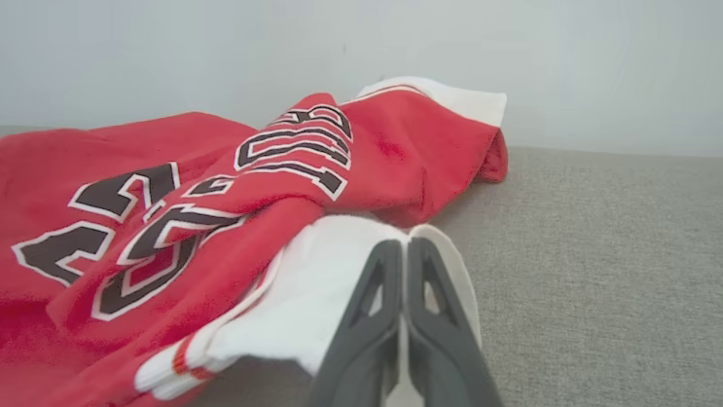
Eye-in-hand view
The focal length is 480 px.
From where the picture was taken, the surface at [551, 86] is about 47.2 centimeters away.
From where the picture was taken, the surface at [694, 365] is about 16.9 centimeters away.
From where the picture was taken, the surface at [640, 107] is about 45.7 centimeters away.
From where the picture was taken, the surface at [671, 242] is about 23.5 centimeters away.
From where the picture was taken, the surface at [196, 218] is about 18.5 centimeters away.
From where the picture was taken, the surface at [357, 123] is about 27.0 centimeters away.
